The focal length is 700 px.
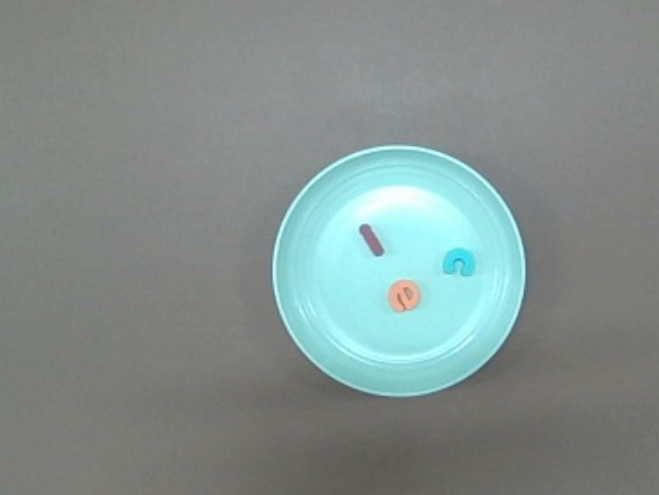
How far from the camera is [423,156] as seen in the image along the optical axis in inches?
21.23

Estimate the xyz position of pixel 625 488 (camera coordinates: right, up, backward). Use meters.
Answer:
(0.248, -0.203, -0.559)

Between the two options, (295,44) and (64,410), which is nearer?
(295,44)

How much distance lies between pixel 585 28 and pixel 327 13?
0.206 meters

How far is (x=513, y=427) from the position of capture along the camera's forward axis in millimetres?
566

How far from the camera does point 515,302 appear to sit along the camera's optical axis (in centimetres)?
53.8

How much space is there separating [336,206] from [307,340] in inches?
4.28

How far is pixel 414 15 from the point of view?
555mm

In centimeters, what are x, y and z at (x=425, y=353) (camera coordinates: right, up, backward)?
(7.8, -8.6, -56.1)

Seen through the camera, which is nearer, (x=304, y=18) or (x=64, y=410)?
(x=304, y=18)

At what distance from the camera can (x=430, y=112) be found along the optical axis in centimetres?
55.8

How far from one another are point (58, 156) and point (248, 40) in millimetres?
180

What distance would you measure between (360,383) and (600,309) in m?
0.205

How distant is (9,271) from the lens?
600mm

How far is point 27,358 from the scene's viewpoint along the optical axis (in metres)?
0.603

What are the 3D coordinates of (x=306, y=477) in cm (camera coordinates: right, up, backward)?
(-1.9, -19.3, -58.5)

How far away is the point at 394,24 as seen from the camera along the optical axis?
0.557m

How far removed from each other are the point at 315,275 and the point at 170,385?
0.153 metres

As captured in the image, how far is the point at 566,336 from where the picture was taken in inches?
21.94

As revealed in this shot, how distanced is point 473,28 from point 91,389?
43.0 centimetres
